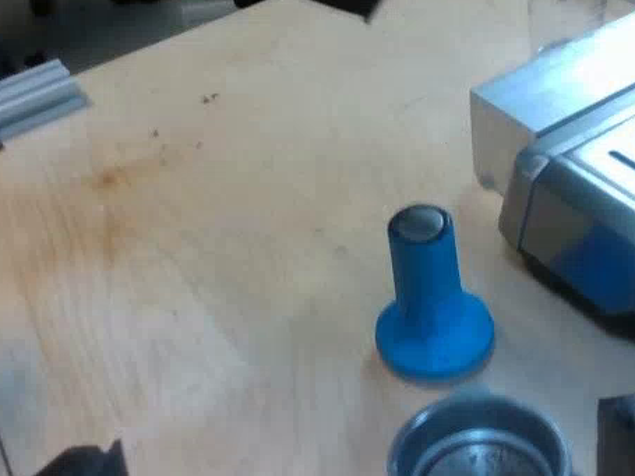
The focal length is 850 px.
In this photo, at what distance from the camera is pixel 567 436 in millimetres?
319

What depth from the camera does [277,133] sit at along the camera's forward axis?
52.2 centimetres

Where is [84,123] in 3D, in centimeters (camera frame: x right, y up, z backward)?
(-15.2, 7.4, -57.3)

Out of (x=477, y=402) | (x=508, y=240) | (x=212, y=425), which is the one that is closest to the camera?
(x=477, y=402)

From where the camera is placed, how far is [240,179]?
491 millimetres

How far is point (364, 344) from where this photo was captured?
375 mm

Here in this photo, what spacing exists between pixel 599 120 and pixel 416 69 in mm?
189

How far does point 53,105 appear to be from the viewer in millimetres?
586

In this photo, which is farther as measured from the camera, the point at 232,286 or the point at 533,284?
the point at 232,286

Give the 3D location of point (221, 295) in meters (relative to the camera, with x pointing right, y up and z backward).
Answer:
(-0.047, -0.028, -0.419)

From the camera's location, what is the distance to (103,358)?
0.401 metres

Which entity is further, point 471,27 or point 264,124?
point 471,27

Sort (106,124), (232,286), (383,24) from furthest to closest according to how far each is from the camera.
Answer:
(383,24)
(106,124)
(232,286)

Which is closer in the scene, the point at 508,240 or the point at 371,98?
the point at 508,240

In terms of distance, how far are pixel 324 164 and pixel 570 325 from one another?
7.20 inches

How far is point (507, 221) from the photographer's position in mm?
380

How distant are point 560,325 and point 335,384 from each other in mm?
100

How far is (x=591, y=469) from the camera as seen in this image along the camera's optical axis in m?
0.306

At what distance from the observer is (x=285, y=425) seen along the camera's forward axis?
350 mm

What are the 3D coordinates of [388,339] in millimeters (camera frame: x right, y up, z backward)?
(30, -42, -350)

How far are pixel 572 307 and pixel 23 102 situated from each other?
38.4cm

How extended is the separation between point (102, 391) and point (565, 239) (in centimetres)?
21.3

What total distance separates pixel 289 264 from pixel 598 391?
0.538 ft
